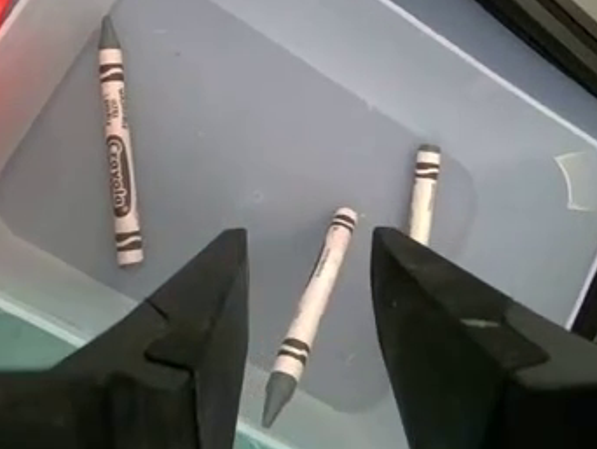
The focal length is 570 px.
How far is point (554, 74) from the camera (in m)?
0.244
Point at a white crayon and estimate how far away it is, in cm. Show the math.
Pixel: (117, 135)
Edges: (106, 18), (131, 265)
Span in the image = sqrt((131 - 106)**2 + (265 - 18)**2) = 248 px
Physical span ~ 8.9 cm
Depth = focal length * physical span / span in the image = 570 * 8.9 / 248 = 20.5 cm
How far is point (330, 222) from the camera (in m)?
0.221
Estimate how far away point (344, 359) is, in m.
0.218
